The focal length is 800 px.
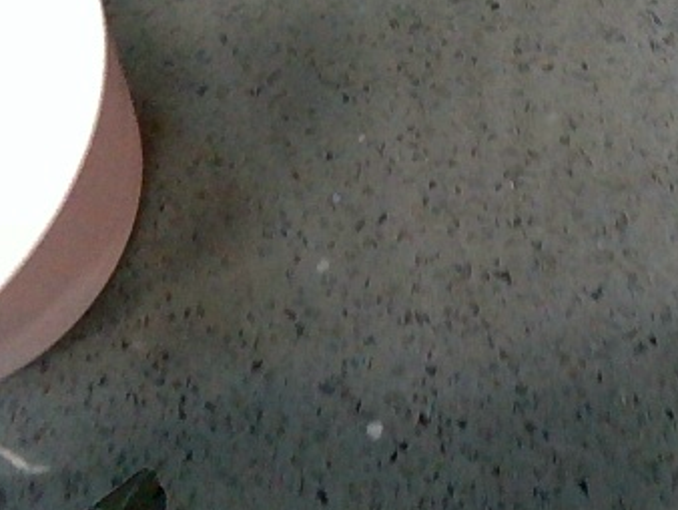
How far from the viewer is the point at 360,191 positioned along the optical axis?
18.8 centimetres

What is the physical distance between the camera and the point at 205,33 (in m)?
0.21

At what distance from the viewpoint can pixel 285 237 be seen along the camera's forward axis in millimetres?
187

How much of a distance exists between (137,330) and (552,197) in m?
0.10

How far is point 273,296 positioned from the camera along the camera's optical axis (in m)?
0.18

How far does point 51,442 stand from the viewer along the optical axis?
0.581 feet

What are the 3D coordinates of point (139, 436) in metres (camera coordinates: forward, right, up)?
(0.175, -0.043, -0.039)

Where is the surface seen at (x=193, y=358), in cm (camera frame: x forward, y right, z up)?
(18.0, -3.2, -2.3)

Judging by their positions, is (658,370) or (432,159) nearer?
(658,370)

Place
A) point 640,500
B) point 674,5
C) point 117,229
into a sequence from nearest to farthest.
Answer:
1. point 640,500
2. point 117,229
3. point 674,5

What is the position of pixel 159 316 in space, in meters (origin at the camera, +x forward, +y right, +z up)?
(0.185, -0.040, -0.014)

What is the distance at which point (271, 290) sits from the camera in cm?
18.3

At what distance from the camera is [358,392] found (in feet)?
0.56

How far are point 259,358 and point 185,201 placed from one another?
4.4 centimetres

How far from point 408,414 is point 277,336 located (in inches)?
1.34

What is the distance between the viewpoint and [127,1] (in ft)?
0.73

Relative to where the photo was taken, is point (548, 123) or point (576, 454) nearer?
point (576, 454)

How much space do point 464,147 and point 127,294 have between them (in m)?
0.09

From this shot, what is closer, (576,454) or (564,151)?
(576,454)

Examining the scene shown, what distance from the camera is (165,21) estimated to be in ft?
0.71

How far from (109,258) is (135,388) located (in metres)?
0.03

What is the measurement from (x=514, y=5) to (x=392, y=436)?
0.369 ft

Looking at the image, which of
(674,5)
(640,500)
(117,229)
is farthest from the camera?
(674,5)
